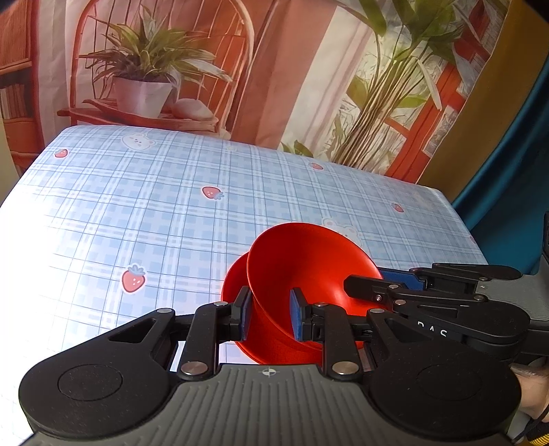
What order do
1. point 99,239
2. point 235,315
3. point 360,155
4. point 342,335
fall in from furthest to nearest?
point 360,155 → point 99,239 → point 235,315 → point 342,335

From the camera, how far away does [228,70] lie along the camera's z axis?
396 mm

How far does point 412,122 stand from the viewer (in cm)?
46.7

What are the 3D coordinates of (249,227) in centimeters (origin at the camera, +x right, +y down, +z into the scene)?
(-2.2, -0.5, 29.5)

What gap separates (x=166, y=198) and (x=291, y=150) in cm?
33.6

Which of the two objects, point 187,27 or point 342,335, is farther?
point 187,27

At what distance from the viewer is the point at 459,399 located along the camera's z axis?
3.8cm

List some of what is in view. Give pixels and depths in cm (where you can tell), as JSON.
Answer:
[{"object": "teal curtain", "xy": [515, 172]}, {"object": "red bowl", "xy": [309, 261], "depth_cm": 21.0}, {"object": "blue checked tablecloth", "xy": [172, 206], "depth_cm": 28.0}]

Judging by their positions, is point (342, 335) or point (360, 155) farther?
point (360, 155)

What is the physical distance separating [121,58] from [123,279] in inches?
16.46

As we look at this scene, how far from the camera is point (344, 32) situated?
33.9cm

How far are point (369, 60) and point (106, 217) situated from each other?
49.5 cm

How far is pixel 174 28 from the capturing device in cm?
31.9

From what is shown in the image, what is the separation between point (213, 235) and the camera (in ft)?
0.891

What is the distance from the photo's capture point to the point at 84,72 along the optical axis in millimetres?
346

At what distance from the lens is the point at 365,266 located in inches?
7.93

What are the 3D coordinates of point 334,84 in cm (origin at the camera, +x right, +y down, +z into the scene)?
(12.5, -27.9, 42.4)

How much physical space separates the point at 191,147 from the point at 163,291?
242mm
